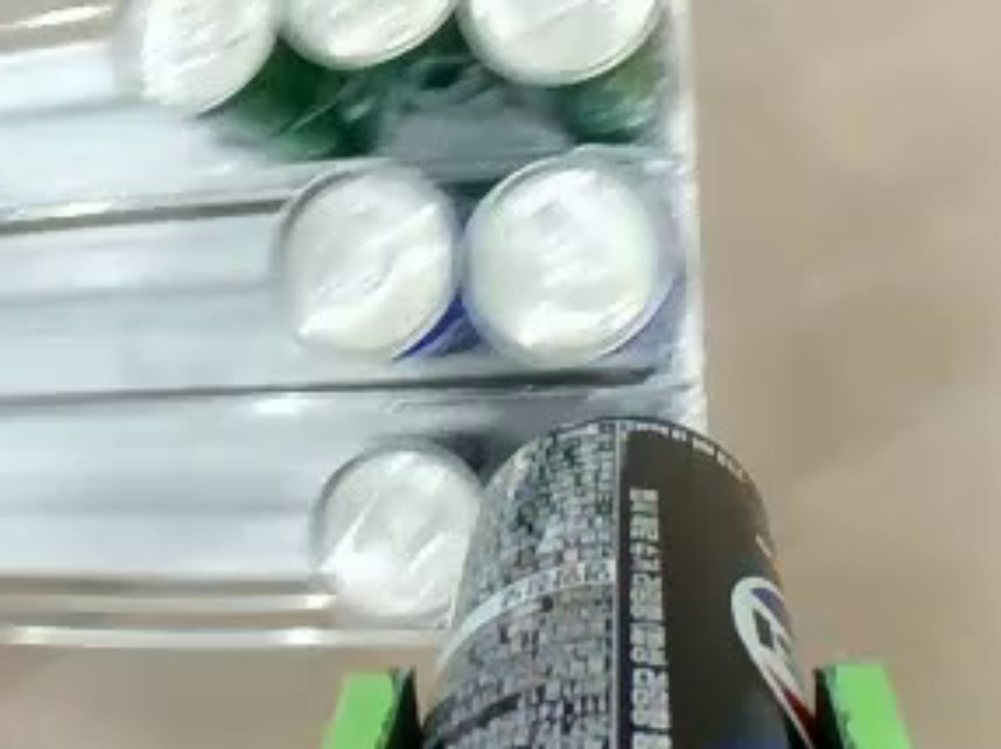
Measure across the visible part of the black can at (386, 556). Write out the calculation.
True size ≈ 5.1 cm
Edges: (374, 620), (409, 445)
Apparent size = √((409 − 374)² + (620 − 445)²) = 178 px
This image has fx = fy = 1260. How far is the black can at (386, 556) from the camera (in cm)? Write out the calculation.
Distance from the camera = focal length × true size / apparent size = 1260 × 5.1 / 178 = 36.1 cm
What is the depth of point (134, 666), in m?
0.48
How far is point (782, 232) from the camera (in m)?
0.46
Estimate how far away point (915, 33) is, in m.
0.45
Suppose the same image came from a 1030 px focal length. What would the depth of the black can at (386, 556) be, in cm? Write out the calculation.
Distance from the camera = focal length × true size / apparent size = 1030 × 5.1 / 178 = 29.5 cm
